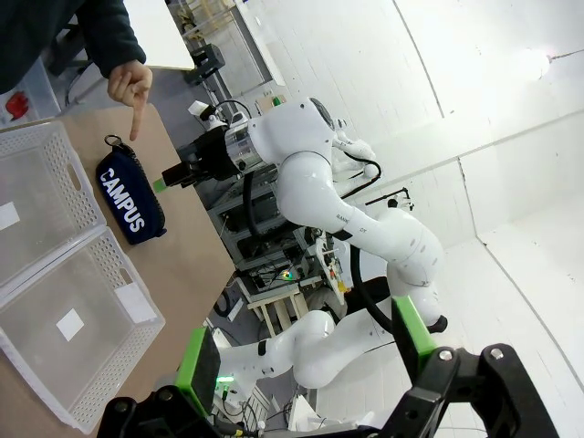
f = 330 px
Compare the depth of the surface at column 380, row 29 and the surface at column 358, row 400. Which is farther? Farther: the surface at column 380, row 29
What is the depth value of the surface at column 441, row 179? Maybe 4.11 m.
In this picture, how far from the camera is the surface at column 158, row 108? Approximately 2.54 m.
